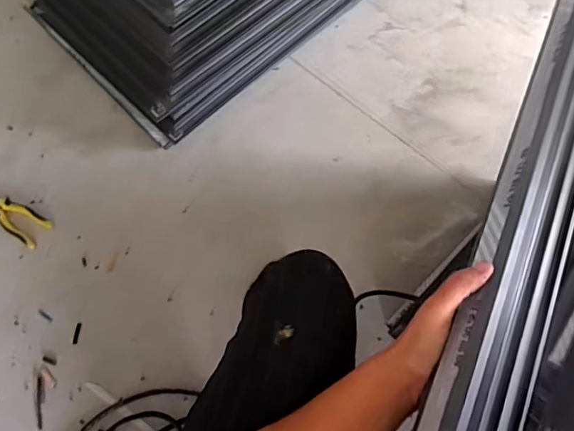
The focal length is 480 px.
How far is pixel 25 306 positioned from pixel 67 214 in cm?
20.8

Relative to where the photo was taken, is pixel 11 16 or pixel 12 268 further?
pixel 11 16

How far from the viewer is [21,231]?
966 millimetres

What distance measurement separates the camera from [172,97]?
0.885 metres

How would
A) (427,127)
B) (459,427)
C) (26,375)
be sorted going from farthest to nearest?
(427,127) > (26,375) > (459,427)

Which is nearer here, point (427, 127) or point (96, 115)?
point (96, 115)

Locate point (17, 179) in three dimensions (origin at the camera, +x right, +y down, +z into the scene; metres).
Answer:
(-0.610, -0.081, 1.020)

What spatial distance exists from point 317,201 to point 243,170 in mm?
185

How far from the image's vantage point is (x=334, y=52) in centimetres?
128.8

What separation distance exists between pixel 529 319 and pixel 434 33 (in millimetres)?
1112

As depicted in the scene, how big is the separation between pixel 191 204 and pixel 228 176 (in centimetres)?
11.2

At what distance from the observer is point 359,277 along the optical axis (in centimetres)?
105.2

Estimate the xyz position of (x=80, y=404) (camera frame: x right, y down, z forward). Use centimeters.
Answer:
(-38.6, 35.1, 88.3)

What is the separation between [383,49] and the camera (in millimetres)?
1324

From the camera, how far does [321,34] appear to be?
1.302 m

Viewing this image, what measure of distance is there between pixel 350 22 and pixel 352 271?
71.9 cm

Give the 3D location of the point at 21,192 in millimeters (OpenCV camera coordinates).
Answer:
(-592, -51, 1005)

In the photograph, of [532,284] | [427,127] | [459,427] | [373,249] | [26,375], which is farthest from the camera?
[427,127]

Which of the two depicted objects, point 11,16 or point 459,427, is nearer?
point 459,427

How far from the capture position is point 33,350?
34.98 inches

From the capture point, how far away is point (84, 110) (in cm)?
109.3

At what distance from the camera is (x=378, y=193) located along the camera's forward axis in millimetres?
1085

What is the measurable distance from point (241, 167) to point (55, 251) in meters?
0.451
